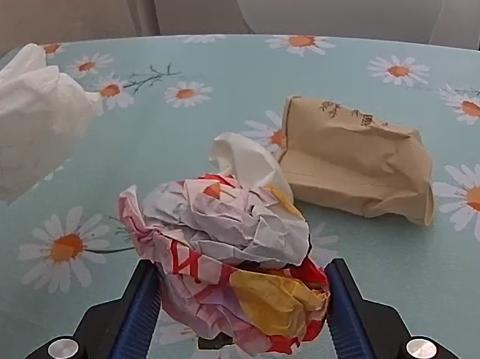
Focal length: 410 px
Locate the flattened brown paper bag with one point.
(x=354, y=161)

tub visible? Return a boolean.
false

